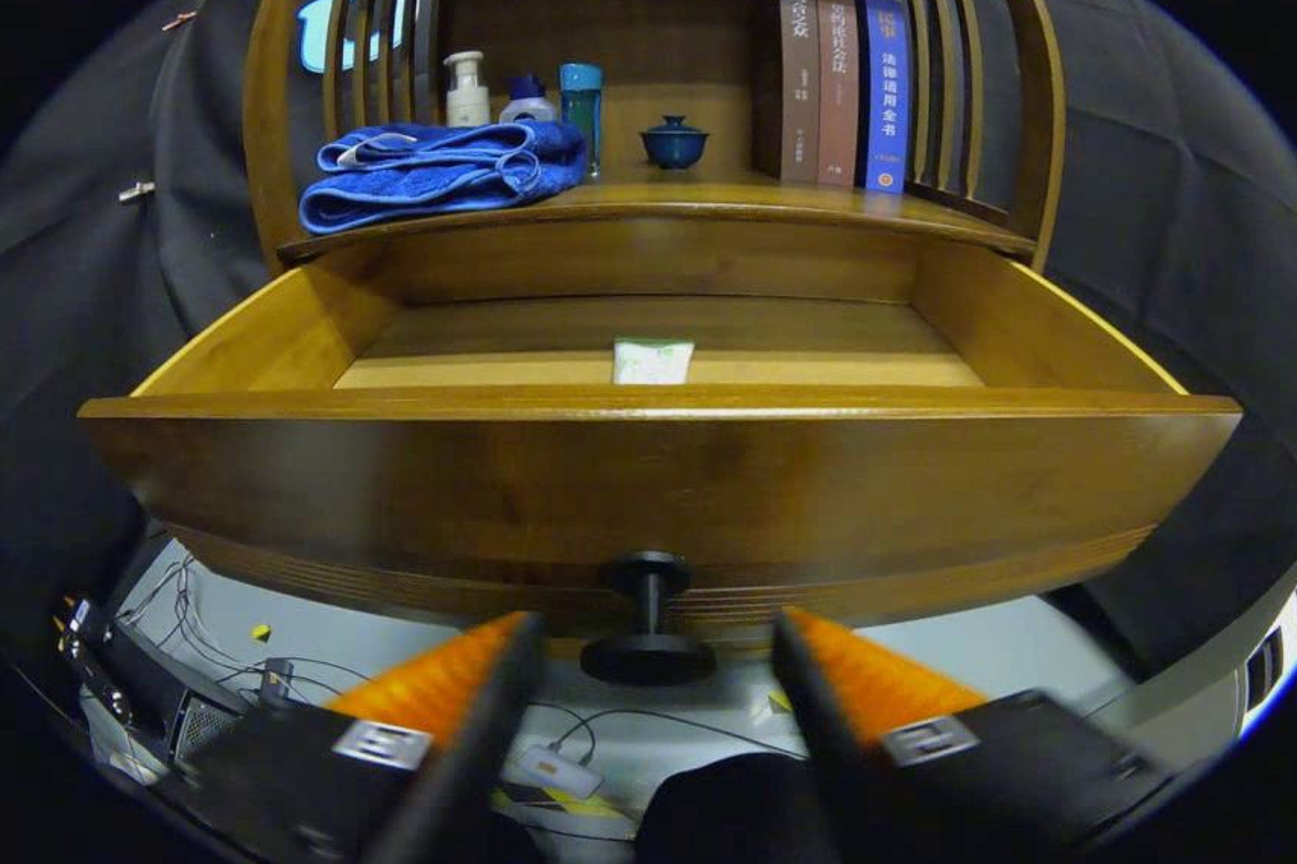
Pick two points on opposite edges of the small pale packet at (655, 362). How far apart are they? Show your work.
Real size ≈ 4.9 cm
Opposite edges: (614, 362), (690, 362)
Apparent size = 690 - 614 = 76 px
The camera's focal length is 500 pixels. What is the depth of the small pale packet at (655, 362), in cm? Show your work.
Depth = focal length * real size / apparent size = 500 * 4.9 / 76 = 32.2 cm
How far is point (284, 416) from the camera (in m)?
0.111
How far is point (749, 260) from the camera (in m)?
0.381
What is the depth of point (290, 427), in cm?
11.3
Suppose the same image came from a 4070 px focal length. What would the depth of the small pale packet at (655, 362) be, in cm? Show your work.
Depth = focal length * real size / apparent size = 4070 * 4.9 / 76 = 262.4 cm
